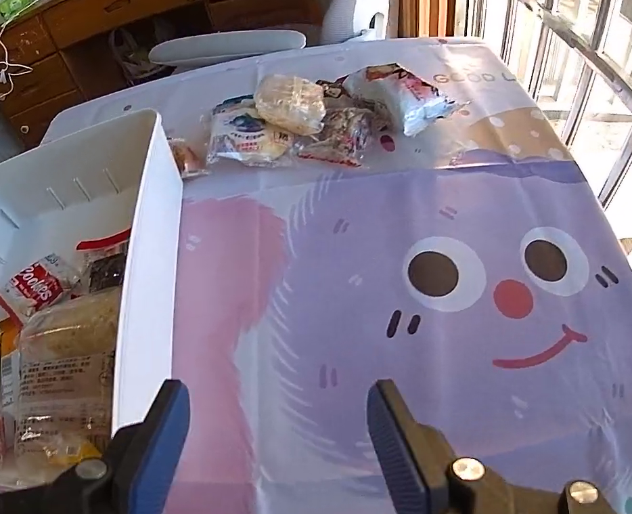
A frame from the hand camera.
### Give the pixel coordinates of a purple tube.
No purple tube in view, so I can't say.

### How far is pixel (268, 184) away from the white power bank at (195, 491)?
This photo doesn't show any white power bank.

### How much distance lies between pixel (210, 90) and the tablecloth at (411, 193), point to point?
My estimate is 30.0cm.

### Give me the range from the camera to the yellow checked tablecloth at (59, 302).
I can't spot any yellow checked tablecloth.

